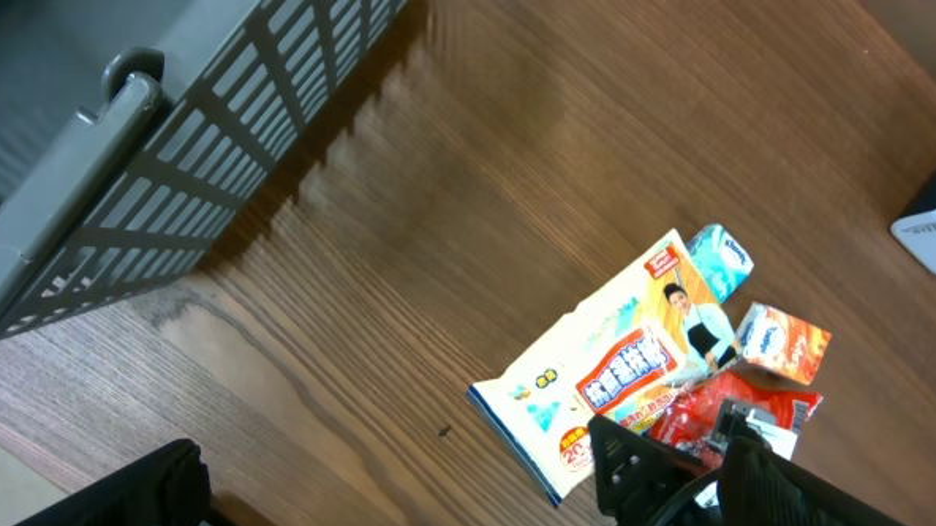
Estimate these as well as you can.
To get my fingers lined up with the red bag at pixel <686, 424>, which way and how far do I move sideways? right by 19.2 centimeters
Relative to the gripper, how far over to the left or right is the grey basket at pixel <103, 234>? left by 15.0 centimeters
How much farther forward along the tool axis is the red bag at pixel <686, 424> than the fingertips? roughly 27.3 centimeters
